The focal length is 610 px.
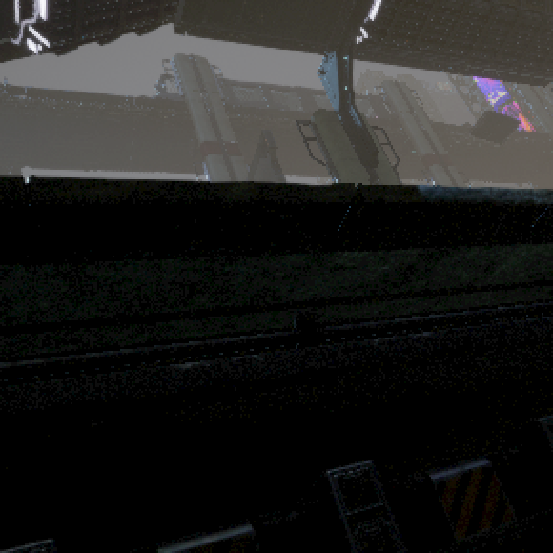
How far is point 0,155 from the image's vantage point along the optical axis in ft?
126

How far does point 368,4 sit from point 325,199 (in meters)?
20.5

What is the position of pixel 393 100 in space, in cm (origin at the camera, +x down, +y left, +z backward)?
(-1309, -900, -4490)

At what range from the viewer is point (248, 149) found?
1684 inches

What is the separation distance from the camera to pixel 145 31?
1904 centimetres

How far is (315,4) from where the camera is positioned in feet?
70.2

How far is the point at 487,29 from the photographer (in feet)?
73.0

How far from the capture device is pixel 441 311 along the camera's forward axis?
3.90 metres

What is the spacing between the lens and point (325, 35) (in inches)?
884

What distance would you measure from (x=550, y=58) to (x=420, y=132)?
18.9 metres

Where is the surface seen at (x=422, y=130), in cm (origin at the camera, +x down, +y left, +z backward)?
(-1055, -1079, -4327)

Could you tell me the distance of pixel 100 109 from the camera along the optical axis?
37882 millimetres

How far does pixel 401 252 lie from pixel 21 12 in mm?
16695

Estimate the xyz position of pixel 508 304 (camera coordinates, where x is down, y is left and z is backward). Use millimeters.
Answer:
(192, -1659, -4113)

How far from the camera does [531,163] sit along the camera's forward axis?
172ft

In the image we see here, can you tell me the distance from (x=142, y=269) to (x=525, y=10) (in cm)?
2443
